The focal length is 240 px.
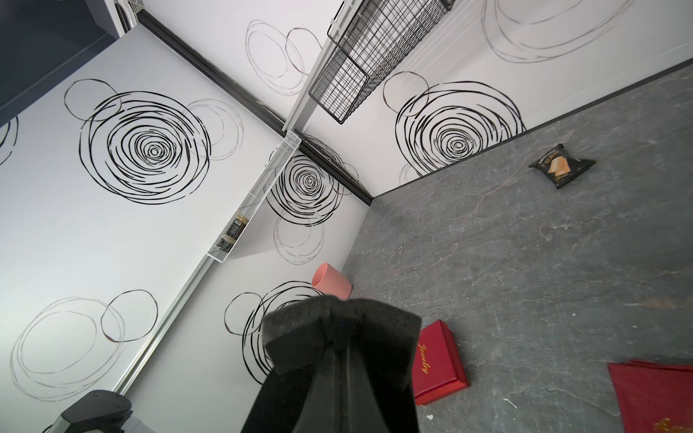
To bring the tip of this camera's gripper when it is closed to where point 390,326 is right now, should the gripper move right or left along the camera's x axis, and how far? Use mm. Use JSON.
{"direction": "right", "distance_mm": 17}

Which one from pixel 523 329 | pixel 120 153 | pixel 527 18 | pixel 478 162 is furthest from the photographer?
pixel 120 153

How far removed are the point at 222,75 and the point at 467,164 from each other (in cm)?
81.6

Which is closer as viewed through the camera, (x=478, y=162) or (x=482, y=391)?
(x=482, y=391)

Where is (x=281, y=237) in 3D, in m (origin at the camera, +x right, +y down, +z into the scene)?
(-0.203, 0.070, 0.844)

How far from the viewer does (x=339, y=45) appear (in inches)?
19.08

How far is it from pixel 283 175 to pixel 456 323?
0.70m

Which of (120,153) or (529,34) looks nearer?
(529,34)

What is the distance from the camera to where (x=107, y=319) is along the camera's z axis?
0.61 metres

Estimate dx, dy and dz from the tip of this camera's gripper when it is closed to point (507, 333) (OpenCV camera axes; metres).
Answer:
(0.228, 0.100, 0.235)

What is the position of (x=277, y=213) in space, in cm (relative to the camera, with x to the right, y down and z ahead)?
(-21.8, -0.7, 85.2)

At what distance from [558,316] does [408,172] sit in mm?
571

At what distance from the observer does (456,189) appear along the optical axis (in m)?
0.58

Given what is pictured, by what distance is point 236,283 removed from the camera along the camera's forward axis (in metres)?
0.76

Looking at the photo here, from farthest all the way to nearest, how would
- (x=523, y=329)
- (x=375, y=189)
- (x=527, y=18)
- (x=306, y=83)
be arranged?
(x=375, y=189)
(x=306, y=83)
(x=527, y=18)
(x=523, y=329)

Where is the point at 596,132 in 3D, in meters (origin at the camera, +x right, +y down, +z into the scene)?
(0.403, -0.121, 0.378)

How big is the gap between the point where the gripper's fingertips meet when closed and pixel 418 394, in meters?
0.34

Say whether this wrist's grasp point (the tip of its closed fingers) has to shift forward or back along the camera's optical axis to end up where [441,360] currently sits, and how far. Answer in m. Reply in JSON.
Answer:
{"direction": "forward", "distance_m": 0.251}

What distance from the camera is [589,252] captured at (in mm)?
304

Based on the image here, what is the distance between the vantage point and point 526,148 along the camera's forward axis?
0.48 metres

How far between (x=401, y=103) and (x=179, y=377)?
90.8 cm

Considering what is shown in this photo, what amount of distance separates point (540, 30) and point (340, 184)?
693 millimetres

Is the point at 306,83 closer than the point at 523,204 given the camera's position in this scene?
No

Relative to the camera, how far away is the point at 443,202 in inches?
23.44

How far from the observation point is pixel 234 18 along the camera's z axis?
2.179 ft

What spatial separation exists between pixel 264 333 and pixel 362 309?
37 millimetres

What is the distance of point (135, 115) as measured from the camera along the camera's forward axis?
0.71 m
